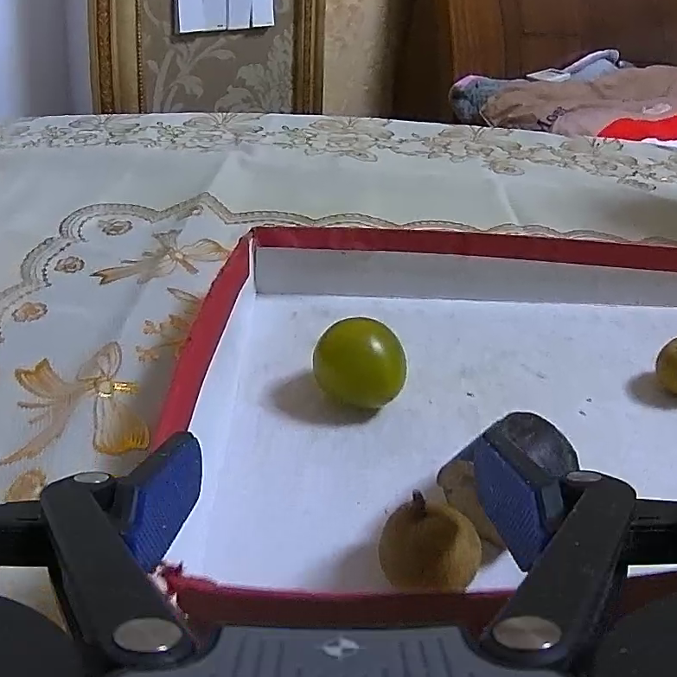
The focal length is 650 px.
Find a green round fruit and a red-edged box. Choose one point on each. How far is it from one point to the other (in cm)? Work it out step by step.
Green round fruit: at (359, 363), depth ≈ 23.3 cm
Red-edged box: at (207, 320), depth ≈ 24.4 cm
Difference across the image ≈ 5.9 cm
Depth difference = 24.4 - 23.3 = 1.1 cm
Straight-line distance = √(difference across the image² + depth difference²) = √(5.9² + 1.1²) = 6.0 cm
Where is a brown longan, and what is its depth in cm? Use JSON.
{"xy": [430, 546], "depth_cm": 16.3}
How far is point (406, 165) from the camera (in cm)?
50.9
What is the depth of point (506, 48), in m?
1.29
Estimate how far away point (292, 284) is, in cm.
31.4
